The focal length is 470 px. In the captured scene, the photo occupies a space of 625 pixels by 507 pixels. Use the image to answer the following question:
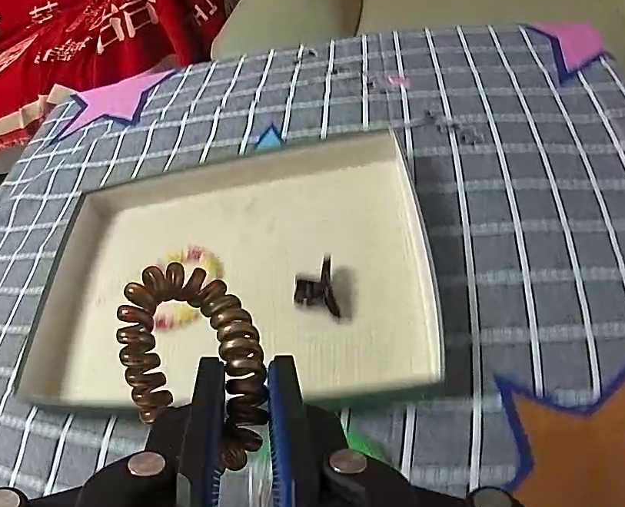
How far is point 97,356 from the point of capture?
32.4 centimetres

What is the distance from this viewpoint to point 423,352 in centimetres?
27.9

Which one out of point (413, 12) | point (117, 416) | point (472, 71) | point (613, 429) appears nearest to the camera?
point (613, 429)

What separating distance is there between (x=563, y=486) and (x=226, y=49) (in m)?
0.746

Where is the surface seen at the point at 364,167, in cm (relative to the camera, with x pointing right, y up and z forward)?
(4.4, 7.0, 38.5)

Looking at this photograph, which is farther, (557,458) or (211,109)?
(211,109)

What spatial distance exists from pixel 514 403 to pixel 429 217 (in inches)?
5.92

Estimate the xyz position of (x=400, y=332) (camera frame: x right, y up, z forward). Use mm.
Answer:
(56, -49, 291)

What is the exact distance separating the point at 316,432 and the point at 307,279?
22.3 cm

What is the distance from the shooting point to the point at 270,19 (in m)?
0.735

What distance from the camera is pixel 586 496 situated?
20.3 cm

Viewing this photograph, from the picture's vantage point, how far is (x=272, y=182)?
1.300 feet

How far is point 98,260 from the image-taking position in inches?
15.23

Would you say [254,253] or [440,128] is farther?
[440,128]

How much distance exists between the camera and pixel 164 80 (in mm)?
575

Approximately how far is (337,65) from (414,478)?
1.377ft

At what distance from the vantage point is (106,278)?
370mm

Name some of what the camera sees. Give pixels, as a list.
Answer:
- brown spiral hair tie (178, 337)
